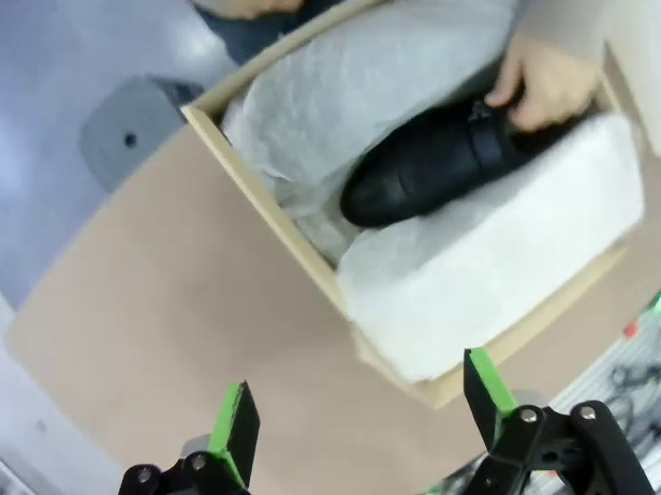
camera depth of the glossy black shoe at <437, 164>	11.6 inches.
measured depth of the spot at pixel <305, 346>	17.5 inches.
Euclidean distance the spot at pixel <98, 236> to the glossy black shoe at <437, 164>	14.4 inches.
